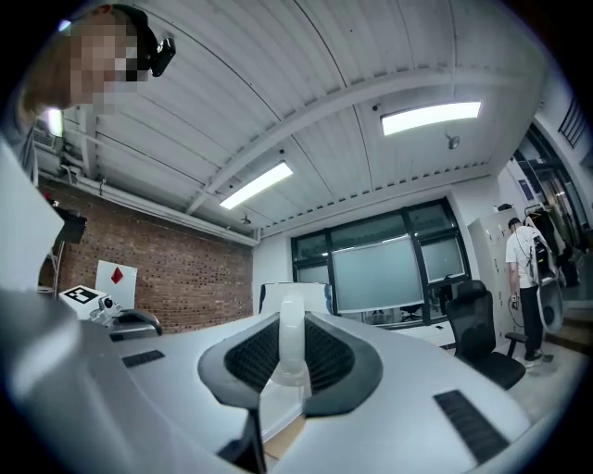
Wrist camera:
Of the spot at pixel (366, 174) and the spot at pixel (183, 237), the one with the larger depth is the spot at pixel (183, 237).
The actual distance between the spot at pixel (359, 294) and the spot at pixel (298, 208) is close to 2.15 metres.
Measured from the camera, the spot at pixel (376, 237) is 2.65 metres away.
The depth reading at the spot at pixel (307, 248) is 3.42 metres.
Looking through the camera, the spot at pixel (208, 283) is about 2.60 metres away.
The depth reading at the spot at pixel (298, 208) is 2.95 metres.
